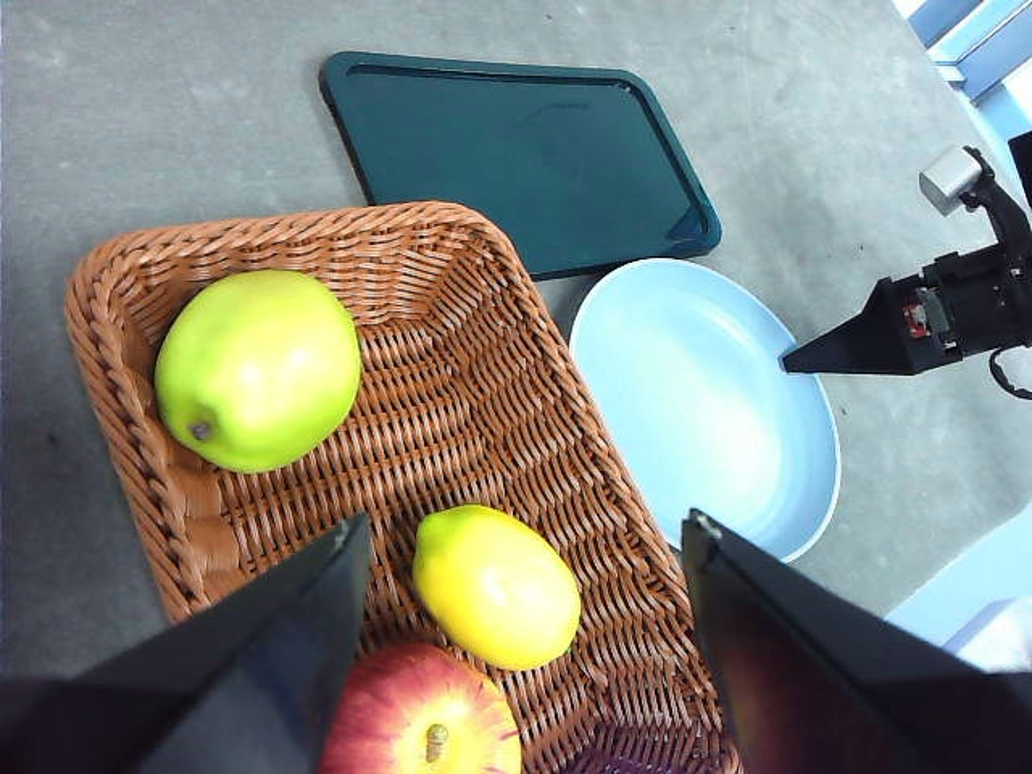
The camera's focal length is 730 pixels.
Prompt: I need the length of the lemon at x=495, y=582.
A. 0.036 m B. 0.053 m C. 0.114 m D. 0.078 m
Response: D.

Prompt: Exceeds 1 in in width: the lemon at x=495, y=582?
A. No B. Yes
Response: B.

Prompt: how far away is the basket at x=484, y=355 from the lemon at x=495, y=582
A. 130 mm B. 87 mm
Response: A.

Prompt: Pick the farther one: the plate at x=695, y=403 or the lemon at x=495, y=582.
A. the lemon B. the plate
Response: B.

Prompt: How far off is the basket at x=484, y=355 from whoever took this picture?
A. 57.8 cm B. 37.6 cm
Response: B.

